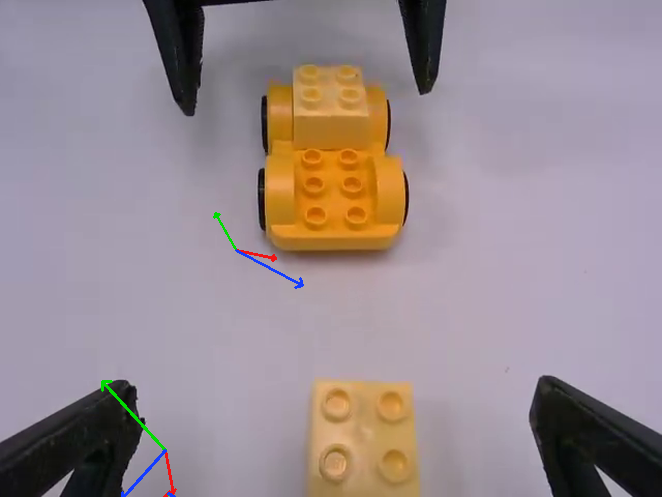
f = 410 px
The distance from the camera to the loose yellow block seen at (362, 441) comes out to 0.118 meters.
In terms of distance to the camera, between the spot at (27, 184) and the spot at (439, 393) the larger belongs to the spot at (27, 184).
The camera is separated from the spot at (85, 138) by 0.204 meters.
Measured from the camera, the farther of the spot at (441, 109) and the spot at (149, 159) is the spot at (441, 109).
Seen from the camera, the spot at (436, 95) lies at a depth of 0.245 meters.
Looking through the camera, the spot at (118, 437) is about 0.087 meters away.
